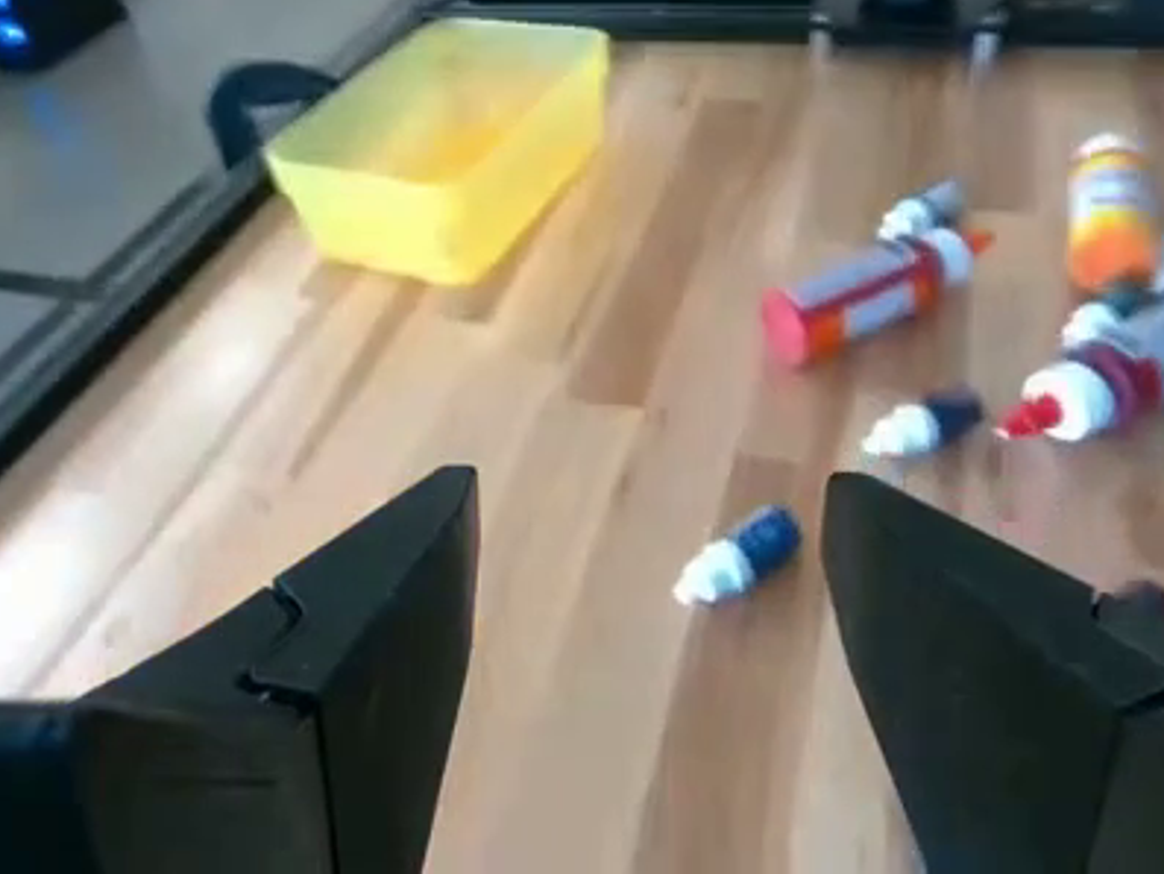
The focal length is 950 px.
**Question:** Which one could be packed into the other's tight-fitting case, the yellow tray at pixel x=429, y=159 or the orange-labelled bottle at pixel x=1112, y=197?
A: the yellow tray
B: the orange-labelled bottle
**Answer:** B

**Question:** Claim one: the orange-labelled bottle at pixel x=1112, y=197 is longer than the yellow tray at pixel x=429, y=159. Claim two: the orange-labelled bottle at pixel x=1112, y=197 is shorter than the yellow tray at pixel x=429, y=159. Which one can be accepted, claim two or claim one?
A: claim one
B: claim two
**Answer:** B

